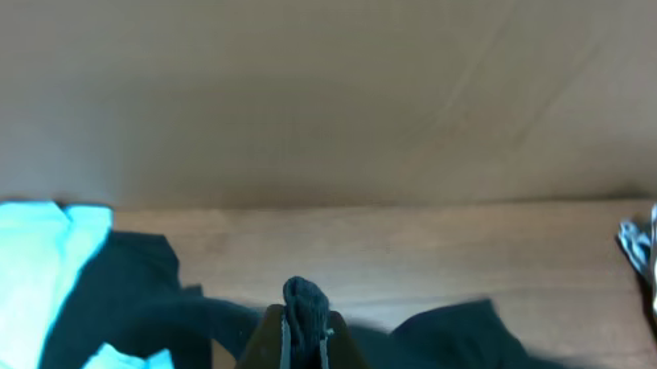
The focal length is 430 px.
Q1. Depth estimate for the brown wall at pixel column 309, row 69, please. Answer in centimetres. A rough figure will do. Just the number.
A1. 44

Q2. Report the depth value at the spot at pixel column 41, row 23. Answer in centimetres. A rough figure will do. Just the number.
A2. 36

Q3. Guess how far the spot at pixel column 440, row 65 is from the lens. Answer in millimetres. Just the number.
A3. 459

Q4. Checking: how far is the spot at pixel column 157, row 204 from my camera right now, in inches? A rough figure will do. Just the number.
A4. 26

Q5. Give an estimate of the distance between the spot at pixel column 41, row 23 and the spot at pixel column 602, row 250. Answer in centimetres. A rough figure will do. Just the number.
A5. 83

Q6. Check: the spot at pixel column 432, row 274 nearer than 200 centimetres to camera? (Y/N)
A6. Y

